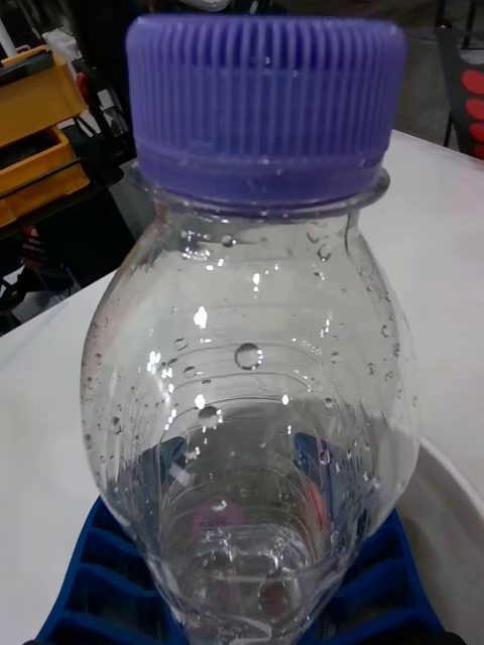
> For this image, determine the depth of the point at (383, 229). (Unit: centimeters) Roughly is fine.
69 cm, roughly.
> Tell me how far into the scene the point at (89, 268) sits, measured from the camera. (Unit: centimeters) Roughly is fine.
Around 130 cm.
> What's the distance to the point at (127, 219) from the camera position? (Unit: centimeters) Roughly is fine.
It's 129 cm away.
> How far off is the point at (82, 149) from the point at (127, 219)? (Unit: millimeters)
I get 249 mm.
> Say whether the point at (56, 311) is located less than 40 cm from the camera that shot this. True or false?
False.
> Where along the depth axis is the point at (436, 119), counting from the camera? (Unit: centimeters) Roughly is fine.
Its depth is about 239 cm.
